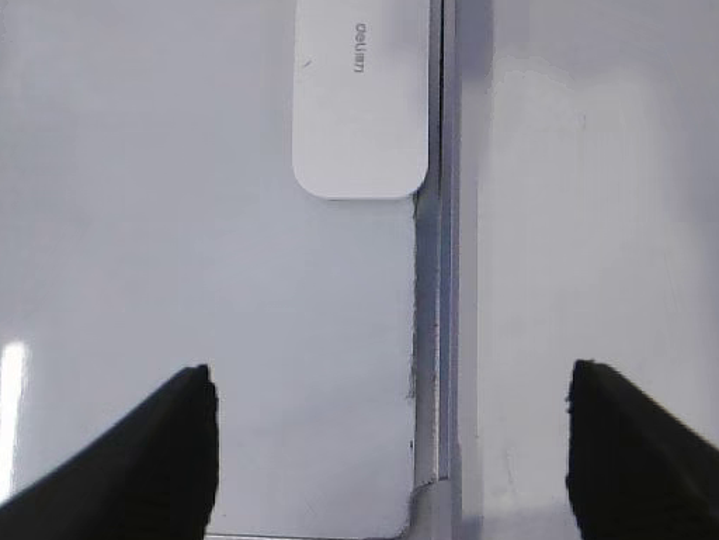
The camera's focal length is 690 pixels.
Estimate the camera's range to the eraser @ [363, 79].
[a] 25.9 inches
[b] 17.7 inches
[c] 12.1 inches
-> c
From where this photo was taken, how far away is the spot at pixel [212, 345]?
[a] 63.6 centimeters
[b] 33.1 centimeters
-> b
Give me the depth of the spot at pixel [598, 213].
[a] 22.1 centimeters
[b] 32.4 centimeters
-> b
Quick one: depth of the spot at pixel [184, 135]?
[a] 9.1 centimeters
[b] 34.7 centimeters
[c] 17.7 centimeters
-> b
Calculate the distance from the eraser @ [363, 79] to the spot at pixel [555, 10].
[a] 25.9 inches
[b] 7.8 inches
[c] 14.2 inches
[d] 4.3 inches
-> d
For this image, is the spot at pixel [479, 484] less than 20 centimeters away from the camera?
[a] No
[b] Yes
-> a
